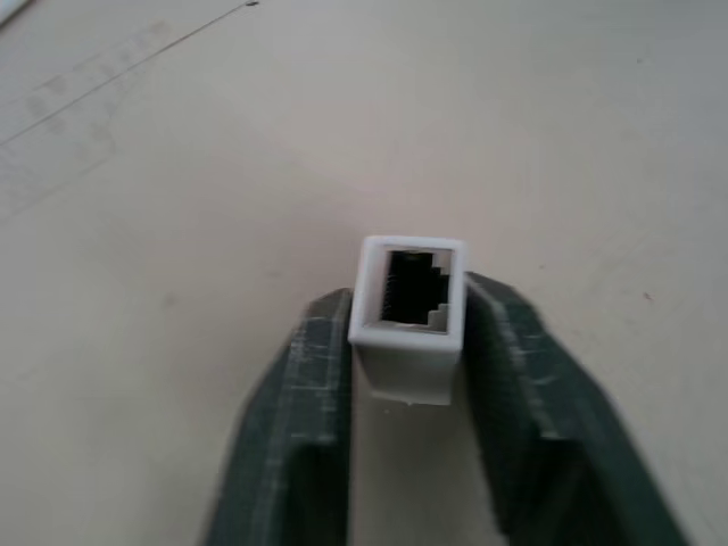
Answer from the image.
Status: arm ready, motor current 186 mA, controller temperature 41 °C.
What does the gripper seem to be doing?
It seems to be gripping a small part, either to pick it up or to put it down.
What's the z-distance of the point at 211,35 from the camera? [inches]
Approximately 7.3 in.
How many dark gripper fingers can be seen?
Two dark gripper fingers can be seen.
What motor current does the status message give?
The status message gives a motor current of 186 mA.
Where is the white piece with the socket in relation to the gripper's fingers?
The white piece is between the tips of the two fingers.
From the camera's point of view, which is nearer: the white coupler seen at 410,314 or the point at 334,185?
The white coupler seen at 410,314.
